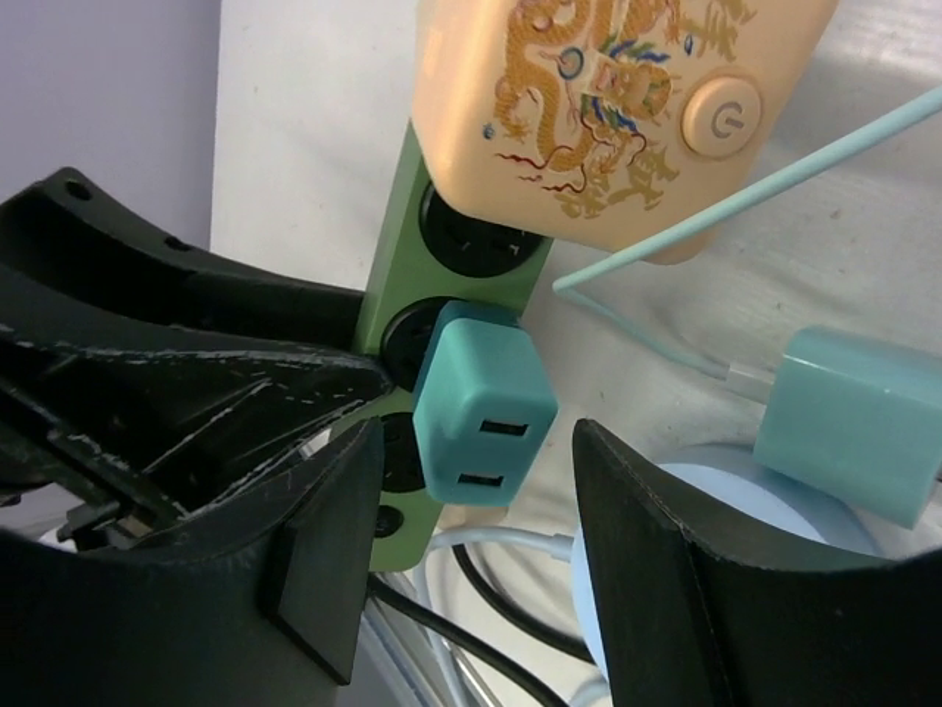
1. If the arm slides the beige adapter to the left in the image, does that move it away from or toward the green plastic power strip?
toward
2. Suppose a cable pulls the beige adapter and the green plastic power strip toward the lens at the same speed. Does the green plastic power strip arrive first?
no
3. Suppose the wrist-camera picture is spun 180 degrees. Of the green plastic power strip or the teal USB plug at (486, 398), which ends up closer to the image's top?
the teal USB plug
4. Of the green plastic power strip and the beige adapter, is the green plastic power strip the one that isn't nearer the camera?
yes
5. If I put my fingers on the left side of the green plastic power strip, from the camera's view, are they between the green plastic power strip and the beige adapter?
no
